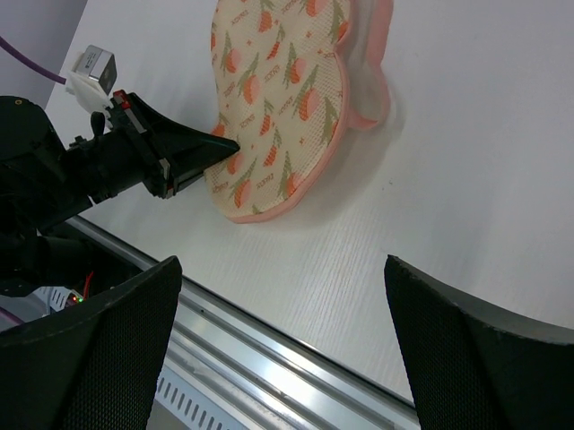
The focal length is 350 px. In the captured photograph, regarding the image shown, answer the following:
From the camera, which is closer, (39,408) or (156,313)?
(39,408)

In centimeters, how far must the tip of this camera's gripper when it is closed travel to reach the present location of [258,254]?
22.1

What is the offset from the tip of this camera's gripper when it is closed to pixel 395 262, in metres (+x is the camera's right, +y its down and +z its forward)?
(0.045, -0.002, -0.013)

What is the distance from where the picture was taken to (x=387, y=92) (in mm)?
335

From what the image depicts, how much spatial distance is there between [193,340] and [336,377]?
6.54 inches

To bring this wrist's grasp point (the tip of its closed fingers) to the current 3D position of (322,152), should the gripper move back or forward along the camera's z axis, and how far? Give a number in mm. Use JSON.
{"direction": "forward", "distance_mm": 150}

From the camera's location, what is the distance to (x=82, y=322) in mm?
80

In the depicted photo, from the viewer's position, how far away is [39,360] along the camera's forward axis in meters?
0.064

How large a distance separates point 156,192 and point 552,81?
0.372 metres

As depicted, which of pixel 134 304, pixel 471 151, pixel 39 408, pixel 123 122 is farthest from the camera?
pixel 123 122

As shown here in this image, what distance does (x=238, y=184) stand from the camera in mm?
363

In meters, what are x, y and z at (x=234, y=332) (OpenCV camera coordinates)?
(-0.053, 0.122, 0.365)

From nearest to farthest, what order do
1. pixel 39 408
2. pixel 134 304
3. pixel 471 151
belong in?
pixel 39 408 → pixel 134 304 → pixel 471 151

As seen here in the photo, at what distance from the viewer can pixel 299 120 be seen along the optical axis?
1.066 feet

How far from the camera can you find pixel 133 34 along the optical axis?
534 millimetres

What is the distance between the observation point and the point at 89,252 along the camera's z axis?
1.521 ft

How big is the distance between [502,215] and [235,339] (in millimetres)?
273

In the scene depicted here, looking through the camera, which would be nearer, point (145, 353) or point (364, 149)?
point (145, 353)

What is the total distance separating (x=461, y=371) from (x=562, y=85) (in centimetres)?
29.1

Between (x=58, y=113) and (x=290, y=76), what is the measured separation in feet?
1.529

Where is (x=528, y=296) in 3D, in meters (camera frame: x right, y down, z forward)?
(0.181, 0.061, 0.259)

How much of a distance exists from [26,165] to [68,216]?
8.2cm

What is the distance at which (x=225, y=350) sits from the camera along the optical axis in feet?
1.199

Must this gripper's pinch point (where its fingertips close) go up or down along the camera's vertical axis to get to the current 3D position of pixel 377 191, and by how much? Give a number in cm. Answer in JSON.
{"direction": "up", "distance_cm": 4.3}

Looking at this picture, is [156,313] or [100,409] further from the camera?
[156,313]

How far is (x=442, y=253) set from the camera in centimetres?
29.0

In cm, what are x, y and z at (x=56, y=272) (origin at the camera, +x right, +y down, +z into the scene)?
(-27.9, 7.0, 42.4)
